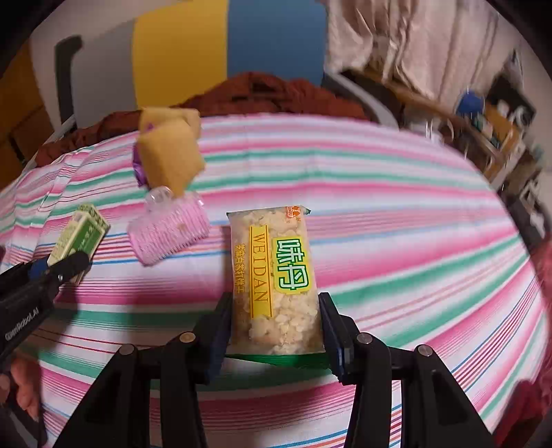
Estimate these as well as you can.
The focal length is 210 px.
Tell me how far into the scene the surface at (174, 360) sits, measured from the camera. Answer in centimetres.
6.0
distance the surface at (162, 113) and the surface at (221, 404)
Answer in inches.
11.1
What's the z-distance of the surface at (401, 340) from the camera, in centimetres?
12.7
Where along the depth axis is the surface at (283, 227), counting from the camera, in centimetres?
12.5
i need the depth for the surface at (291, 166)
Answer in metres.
0.224
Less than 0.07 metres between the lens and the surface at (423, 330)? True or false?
false
